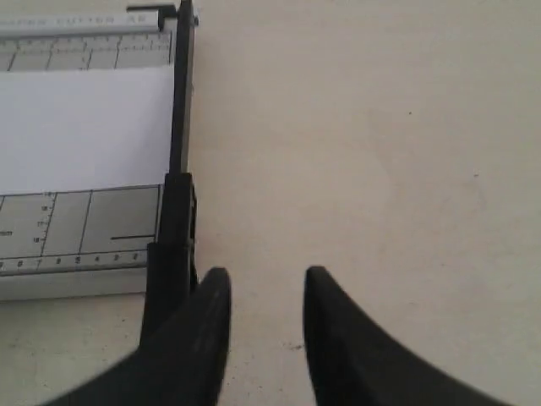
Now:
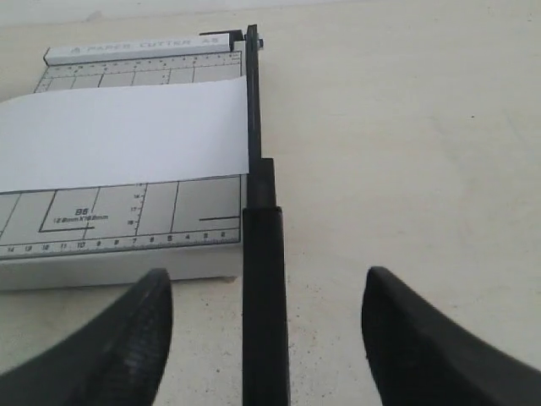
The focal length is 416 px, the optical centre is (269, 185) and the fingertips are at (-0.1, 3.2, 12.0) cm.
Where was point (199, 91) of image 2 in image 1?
[122, 81]
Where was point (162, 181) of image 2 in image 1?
[73, 190]
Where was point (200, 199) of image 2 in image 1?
[114, 213]
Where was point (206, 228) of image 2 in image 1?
[118, 249]
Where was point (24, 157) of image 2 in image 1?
out of view
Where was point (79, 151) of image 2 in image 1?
out of view
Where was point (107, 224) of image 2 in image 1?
[11, 242]
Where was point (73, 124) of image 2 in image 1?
out of view
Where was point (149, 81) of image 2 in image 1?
[66, 65]
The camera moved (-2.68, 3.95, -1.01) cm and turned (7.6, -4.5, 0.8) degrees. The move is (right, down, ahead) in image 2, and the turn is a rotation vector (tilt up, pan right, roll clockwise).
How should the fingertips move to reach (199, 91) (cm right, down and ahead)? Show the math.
In image 1: (122, 81)
Lens distortion: small
With the camera's turn undone = (122, 81) rotated by (-7.6, 4.5, -0.8) degrees = (160, 142)
Shift in y = 142 - 91 = 51 px
Pixels from centre = 142 - 185 = -43 px
Depth = (focal length * move down - pixels from centre * move ahead) / shift = (416 * 3.95 - (-43) * (-1.01)) / 51 = (1643.2 - 43.43) / 51 = 1599.77 / 51 = 31.4 cm
Right of the camera = (x - centre x) * depth / focal length = (199 - 269) * 31.4 / 416 = -5.3 cm
Down from the camera = (y - centre y) * depth / focal length = (91 - 185) * 31.4 / 416 = -7.1 cm
Offset = (right, down, depth) - fingertips = (-5.3, -7.1, 31.4) - (-0.1, 3.2, 12.0) = (-5.2, -10.3, 19.4) cm
Is that point where the fingertips would close? no
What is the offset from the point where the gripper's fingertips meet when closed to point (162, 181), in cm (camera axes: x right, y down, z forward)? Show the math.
In image 1: (73, 190)
Lens distortion: small
With the camera's turn undone = (73, 190) rotated by (-7.6, 4.5, -0.8) degrees = (110, 247)
Shift in y = 247 - 181 = 66 px
Pixels from centre = 247 - 185 = 62 px
Depth = (focal length * move down - pixels from centre * move ahead) / shift = (416 * 3.95 - 62 * (-1.01)) / 66 = (1643.2 - (-62.62)) / 66 = 1705.82 / 66 = 25.8 cm
Right of the camera = (x - centre x) * depth / focal length = (162 - 269) * 25.8 / 416 = -6.6 cm
Down from the camera = (y - centre y) * depth / focal length = (181 - 185) * 25.8 / 416 = -0.2 cm
Offset = (right, down, depth) - fingertips = (-6.6, -0.2, 25.8) - (-0.1, 3.2, 12.0) = (-6.5, -3.4, 13.8) cm
Is that point where the fingertips would close? no
